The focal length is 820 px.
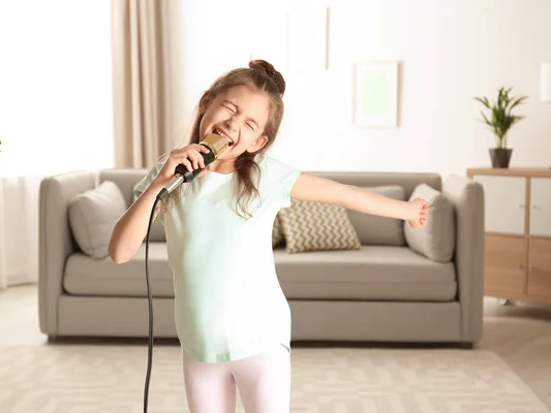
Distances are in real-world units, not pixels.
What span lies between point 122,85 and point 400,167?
1.99 m

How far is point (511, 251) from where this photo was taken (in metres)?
4.61

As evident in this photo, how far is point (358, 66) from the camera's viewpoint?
5562 millimetres

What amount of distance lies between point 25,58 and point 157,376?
2.71 meters

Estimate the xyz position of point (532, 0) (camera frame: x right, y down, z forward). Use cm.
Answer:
(162, -130, 517)

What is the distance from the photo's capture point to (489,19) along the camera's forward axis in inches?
209

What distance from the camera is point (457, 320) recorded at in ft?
12.3

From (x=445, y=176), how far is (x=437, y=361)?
2.13 m

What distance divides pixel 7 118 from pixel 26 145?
0.21m

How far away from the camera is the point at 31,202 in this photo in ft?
17.4

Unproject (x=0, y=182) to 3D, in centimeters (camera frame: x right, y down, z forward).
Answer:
(-170, -15, 507)

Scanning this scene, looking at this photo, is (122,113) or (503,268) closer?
(503,268)

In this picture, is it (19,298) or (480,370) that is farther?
(19,298)

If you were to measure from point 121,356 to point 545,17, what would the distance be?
337 cm

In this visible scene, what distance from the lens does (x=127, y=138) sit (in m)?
5.76

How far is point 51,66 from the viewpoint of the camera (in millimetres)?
5332

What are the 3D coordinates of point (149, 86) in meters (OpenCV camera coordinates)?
(-0.89, -0.85, 5.76)

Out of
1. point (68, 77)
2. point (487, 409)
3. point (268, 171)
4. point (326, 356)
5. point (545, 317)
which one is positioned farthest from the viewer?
point (68, 77)

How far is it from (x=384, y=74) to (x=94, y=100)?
6.48 ft

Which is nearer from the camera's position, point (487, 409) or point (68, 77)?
point (487, 409)

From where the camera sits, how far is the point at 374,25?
552cm

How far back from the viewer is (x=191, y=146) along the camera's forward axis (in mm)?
1265

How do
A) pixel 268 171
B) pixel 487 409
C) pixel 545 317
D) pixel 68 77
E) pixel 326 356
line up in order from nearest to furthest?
pixel 268 171
pixel 487 409
pixel 326 356
pixel 545 317
pixel 68 77
